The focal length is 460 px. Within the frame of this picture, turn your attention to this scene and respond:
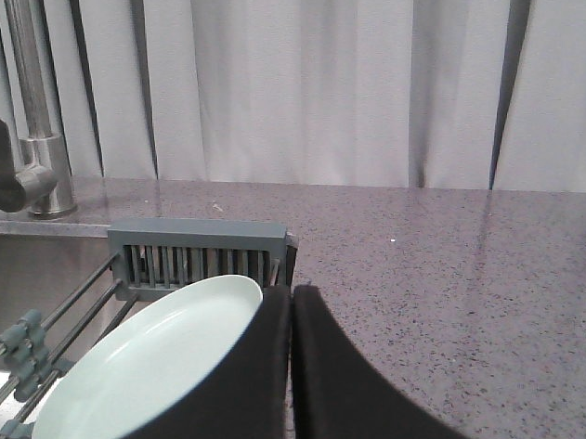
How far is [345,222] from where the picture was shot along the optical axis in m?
0.526

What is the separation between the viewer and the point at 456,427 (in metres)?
0.260

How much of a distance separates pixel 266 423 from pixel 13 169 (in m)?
0.504

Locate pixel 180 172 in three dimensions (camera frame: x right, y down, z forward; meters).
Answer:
(-0.161, -0.068, 0.661)

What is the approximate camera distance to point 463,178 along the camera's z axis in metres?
0.597

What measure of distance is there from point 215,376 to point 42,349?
33.8cm

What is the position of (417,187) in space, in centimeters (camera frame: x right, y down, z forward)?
(16.9, -4.4, 62.3)

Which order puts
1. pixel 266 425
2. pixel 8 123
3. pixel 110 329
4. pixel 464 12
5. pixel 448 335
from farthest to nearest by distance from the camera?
pixel 8 123 > pixel 464 12 > pixel 110 329 > pixel 448 335 > pixel 266 425

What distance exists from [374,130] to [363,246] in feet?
0.652

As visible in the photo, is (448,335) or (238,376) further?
(448,335)

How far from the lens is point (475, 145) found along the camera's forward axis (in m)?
0.575

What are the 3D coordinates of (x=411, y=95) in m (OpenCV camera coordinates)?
(0.151, -0.158, 0.582)

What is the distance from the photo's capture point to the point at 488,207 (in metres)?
0.548

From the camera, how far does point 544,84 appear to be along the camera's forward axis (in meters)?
0.531

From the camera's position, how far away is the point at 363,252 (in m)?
0.455

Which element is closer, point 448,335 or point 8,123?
point 448,335

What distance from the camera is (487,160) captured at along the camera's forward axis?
0.580 metres

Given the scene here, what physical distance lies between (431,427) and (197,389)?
0.114ft

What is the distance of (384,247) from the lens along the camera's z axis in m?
0.464

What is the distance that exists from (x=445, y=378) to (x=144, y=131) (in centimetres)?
51.3

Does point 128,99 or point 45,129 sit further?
point 128,99

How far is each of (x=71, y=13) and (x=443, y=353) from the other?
59.7 cm

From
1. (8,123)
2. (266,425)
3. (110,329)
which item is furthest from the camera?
(8,123)
